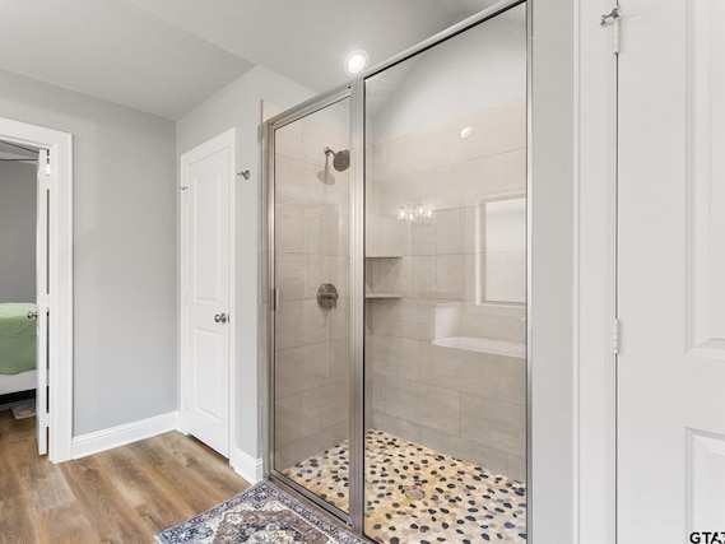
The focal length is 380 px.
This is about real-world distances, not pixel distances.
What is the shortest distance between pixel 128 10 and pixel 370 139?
1.37m

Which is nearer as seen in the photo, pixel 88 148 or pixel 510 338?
pixel 510 338

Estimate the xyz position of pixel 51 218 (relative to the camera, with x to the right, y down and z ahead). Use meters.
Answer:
(-2.09, -0.36, 2.48)

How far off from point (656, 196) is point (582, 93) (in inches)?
14.5

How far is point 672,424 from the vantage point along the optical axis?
1.06 meters

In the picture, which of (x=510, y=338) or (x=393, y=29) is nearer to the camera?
(x=510, y=338)

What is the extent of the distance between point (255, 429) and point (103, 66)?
2423 mm

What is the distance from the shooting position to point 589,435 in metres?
1.16

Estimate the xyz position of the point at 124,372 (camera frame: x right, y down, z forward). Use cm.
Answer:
(-179, 76, 280)

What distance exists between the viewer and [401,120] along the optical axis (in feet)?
7.87

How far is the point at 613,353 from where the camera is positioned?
44.5 inches

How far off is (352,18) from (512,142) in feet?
4.04

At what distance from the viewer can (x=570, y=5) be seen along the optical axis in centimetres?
120

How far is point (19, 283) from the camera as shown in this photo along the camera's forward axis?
5144mm

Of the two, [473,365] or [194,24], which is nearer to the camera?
[194,24]

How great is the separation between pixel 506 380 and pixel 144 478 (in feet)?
7.35

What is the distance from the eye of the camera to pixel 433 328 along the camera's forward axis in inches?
102

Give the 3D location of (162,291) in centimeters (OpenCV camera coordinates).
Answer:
(-162, 15, 302)

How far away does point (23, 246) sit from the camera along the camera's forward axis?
5169 millimetres

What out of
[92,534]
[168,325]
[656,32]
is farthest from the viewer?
[168,325]

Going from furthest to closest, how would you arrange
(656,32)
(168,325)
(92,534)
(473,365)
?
(168,325) → (473,365) → (92,534) → (656,32)

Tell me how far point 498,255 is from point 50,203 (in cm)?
288

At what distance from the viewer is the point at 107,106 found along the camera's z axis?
2.70 m
